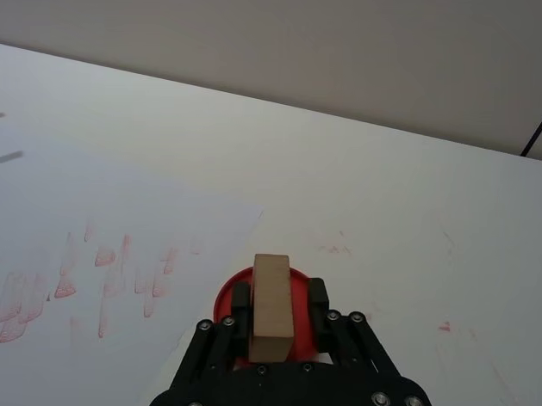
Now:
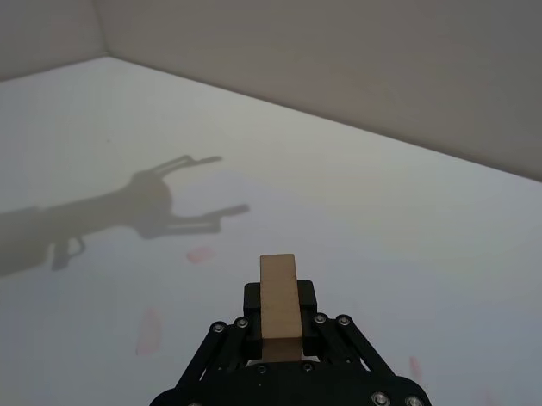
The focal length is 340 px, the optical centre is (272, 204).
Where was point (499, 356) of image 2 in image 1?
[220, 215]
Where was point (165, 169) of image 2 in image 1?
out of view
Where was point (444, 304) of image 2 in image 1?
[188, 190]
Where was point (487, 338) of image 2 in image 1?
[215, 206]
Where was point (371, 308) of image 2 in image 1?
[128, 202]
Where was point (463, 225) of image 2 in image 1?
[219, 133]
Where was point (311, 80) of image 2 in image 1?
[105, 28]
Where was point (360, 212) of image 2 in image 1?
[135, 135]
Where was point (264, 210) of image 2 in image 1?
[46, 146]
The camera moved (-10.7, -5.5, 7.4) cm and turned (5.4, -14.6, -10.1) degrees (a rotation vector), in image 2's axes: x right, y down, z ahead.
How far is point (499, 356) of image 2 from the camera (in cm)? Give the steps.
In image 1: (220, 215)
Lens distortion: small
With the camera's turn undone = (220, 215) rotated by (-5.4, 14.6, 10.1) degrees = (303, 245)
Parallax in x = 303 - 499 = -196 px
Pixels from centre = 303 - 272 = 31 px
Depth = (focal length * move right - pixels from centre * move ahead) / parallax = (340 * (-10.7) - 31 * 7.4) / (-196) = (-3638 - 229.4) / (-196) = -3867.4 / (-196) = 19.7 cm
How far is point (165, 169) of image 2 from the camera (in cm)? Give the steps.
In image 1: out of view, so can't triangulate
Depth by eye ≈ 33.0 cm
